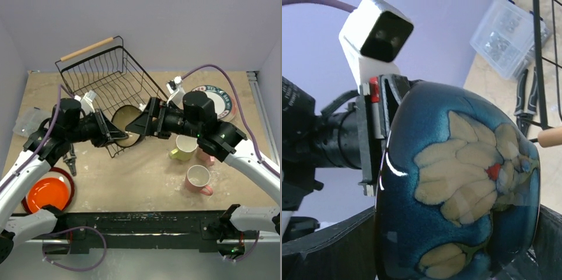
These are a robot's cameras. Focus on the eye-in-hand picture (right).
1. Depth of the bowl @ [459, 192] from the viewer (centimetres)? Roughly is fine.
Roughly 9 cm.
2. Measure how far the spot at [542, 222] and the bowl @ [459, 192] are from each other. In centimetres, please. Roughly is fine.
Roughly 5 cm.
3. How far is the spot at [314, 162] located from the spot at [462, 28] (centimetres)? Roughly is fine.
Roughly 58 cm.
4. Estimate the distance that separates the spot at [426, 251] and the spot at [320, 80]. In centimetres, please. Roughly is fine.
Roughly 61 cm.
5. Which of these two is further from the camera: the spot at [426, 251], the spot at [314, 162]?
The spot at [314, 162].
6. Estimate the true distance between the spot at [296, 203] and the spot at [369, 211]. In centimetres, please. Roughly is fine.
Roughly 21 cm.
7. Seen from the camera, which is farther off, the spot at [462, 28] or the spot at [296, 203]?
The spot at [462, 28].
